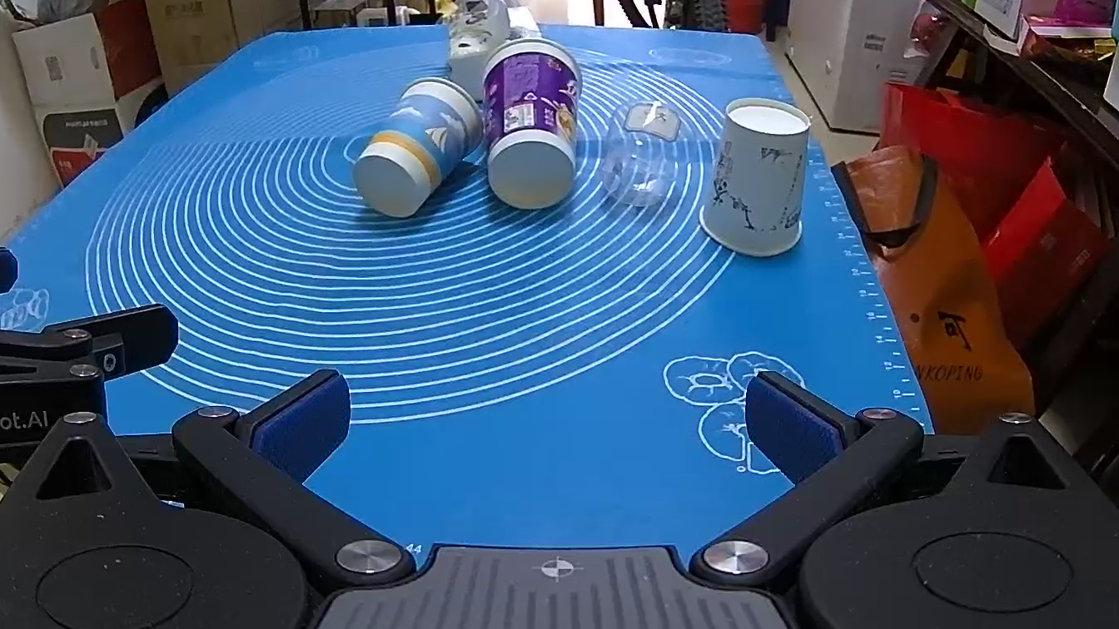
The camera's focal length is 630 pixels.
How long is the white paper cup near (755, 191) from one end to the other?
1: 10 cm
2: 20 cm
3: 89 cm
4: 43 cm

1

